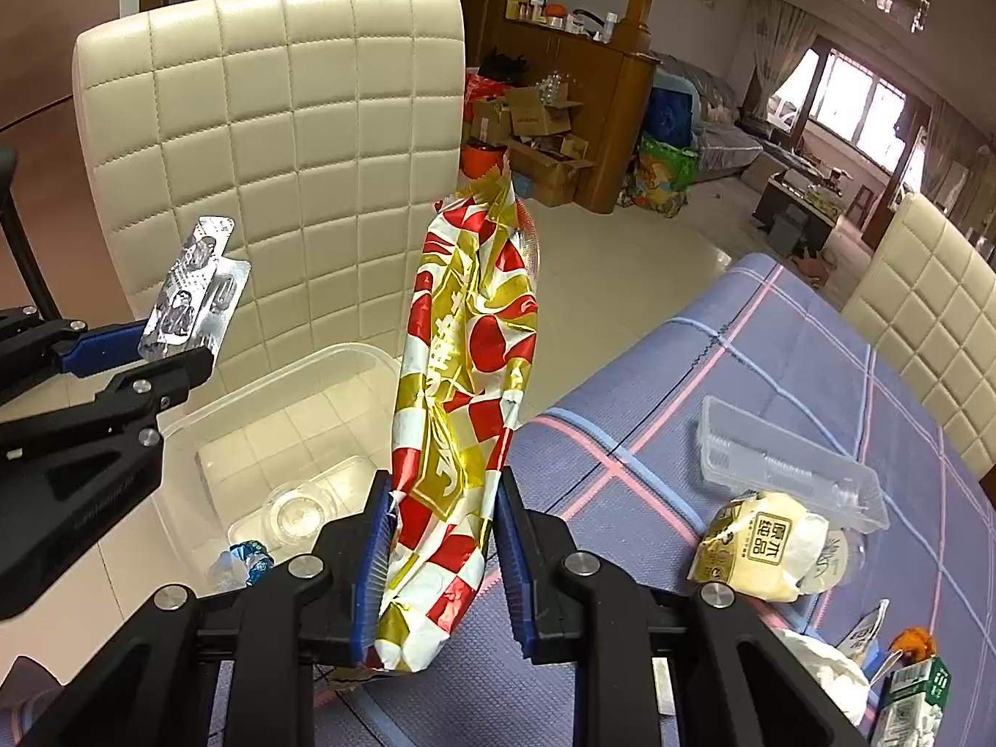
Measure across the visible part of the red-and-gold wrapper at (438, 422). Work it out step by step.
Physical span ≈ 3.3 cm
Edge pixels: (394, 413), (512, 437)
Span in the image = √((512 - 394)² + (437 - 413)²) = 120 px
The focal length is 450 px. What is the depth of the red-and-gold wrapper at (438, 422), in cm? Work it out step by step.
Distance = focal length × physical span / span in the image = 450 × 3.3 / 120 = 12.4 cm
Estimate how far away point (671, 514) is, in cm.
19.9
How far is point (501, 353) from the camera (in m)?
0.139
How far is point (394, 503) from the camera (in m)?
0.105
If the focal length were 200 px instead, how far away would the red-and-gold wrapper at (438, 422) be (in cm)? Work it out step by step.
Distance = focal length × physical span / span in the image = 200 × 3.3 / 120 = 5.5 cm
